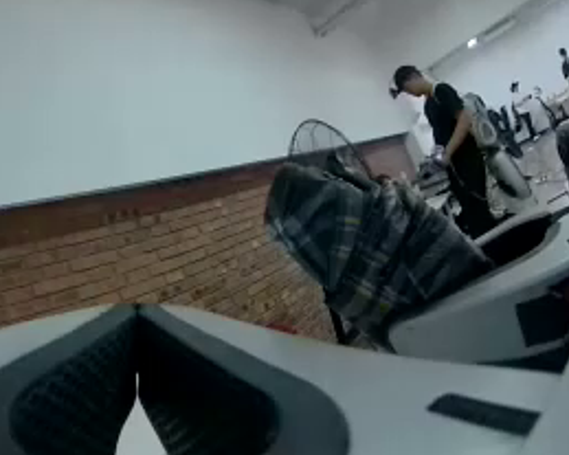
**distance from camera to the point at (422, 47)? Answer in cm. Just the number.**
472.8

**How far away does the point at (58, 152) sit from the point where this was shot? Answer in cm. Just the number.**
106.8

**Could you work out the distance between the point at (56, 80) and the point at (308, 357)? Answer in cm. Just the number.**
154.3

